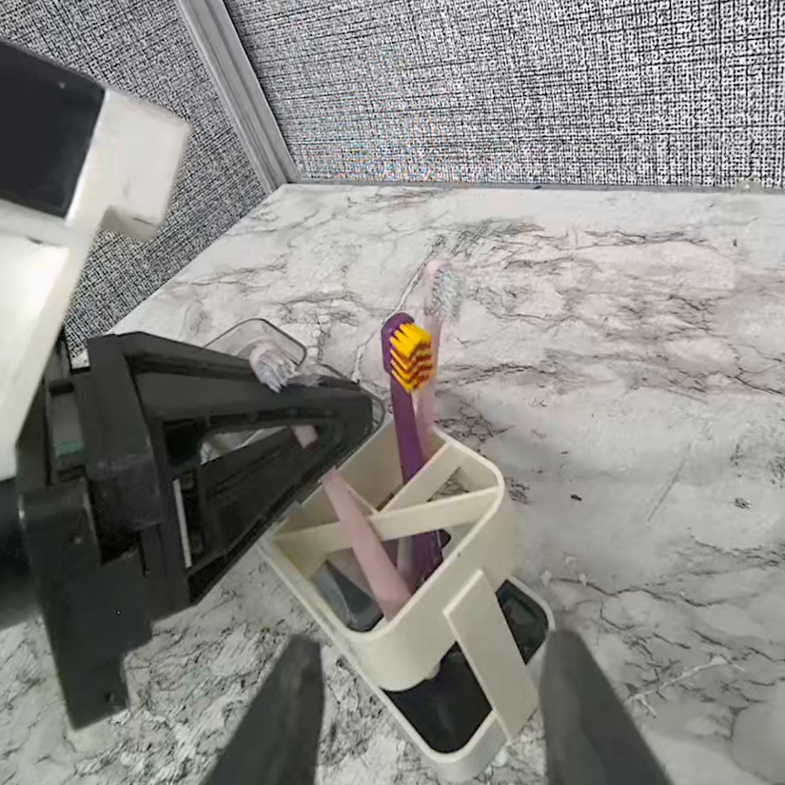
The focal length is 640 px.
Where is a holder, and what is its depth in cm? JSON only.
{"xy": [459, 609], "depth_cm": 22.7}
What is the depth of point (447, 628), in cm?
23.0
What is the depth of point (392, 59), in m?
0.699
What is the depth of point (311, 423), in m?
0.201
